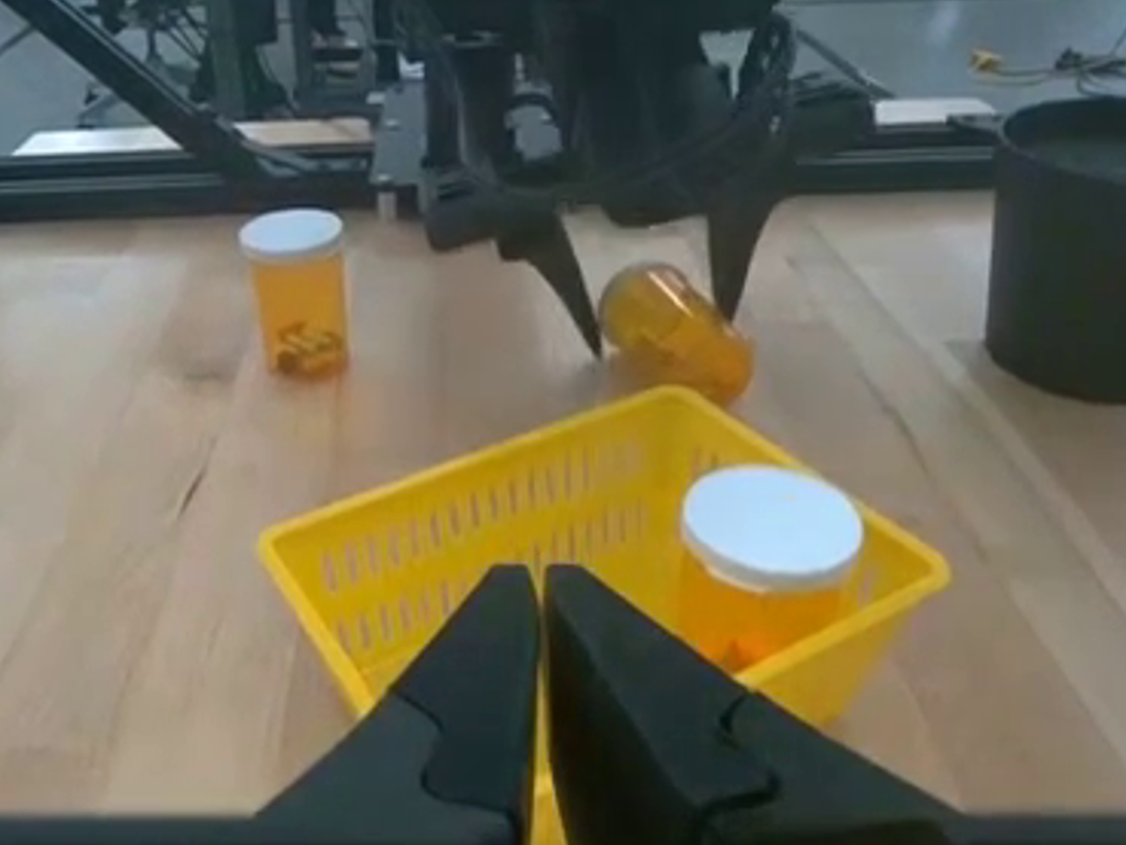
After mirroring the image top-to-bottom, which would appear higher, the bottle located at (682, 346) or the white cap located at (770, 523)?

the white cap

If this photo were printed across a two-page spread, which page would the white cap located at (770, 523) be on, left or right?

right

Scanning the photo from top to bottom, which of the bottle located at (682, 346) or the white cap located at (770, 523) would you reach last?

the white cap

